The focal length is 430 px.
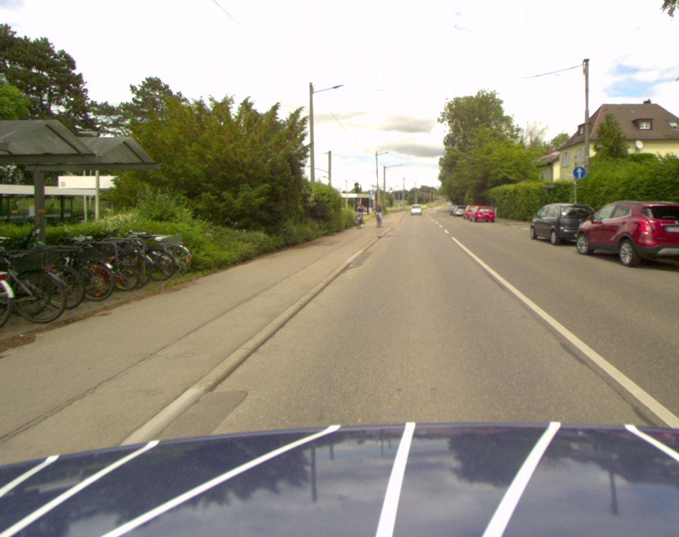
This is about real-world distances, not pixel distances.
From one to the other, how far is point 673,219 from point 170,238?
11766mm

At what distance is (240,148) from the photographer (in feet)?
45.5

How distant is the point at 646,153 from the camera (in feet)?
106

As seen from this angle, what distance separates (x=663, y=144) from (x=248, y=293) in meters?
42.6

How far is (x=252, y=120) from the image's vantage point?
15027 millimetres

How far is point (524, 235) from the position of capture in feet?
70.1

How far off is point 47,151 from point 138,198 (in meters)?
7.38

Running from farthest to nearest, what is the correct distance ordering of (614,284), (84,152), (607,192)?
1. (607,192)
2. (614,284)
3. (84,152)

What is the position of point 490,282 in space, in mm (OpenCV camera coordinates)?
(3231, 318, 8787)

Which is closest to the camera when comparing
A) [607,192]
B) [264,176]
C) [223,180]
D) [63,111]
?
[223,180]

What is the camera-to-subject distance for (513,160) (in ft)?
154

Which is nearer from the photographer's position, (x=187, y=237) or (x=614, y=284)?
(x=614, y=284)

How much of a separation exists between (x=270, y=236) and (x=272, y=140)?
4.19 meters

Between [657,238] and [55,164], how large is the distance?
11.7m

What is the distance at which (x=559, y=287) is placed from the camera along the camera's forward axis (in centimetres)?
802

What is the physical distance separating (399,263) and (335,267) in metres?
1.86

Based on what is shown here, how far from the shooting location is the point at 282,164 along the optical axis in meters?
14.8

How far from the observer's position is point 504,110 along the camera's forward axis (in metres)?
67.9

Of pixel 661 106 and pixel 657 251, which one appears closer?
pixel 657 251

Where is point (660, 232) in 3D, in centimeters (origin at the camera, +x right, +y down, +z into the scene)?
(746, -76, 886)

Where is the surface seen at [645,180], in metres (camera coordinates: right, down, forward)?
(11.69, -3.24, 14.37)

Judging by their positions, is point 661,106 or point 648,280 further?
point 661,106

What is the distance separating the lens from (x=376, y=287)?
8.99 m
